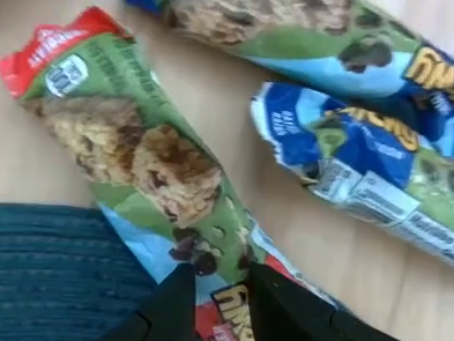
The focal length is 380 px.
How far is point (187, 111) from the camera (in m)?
0.125
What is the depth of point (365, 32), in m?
0.110
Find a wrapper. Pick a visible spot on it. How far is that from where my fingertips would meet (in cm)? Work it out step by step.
Where the fingertips would meet: at (218, 274), depth ≈ 11.0 cm
Wrapper: at (364, 162), depth ≈ 11.2 cm
Ahead = object depth - fingertip depth = 11.2 - 11.0 = 0.2 cm
Right of the fingertips ≈ 4.4 cm
Down from the fingertips ≈ -3.3 cm
Straight-line distance = sqrt(ahead^2 + right^2 + down^2) = sqrt(0.2^2 + 4.4^2 + (-3.3)^2) = 5.5 cm
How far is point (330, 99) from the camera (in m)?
0.116
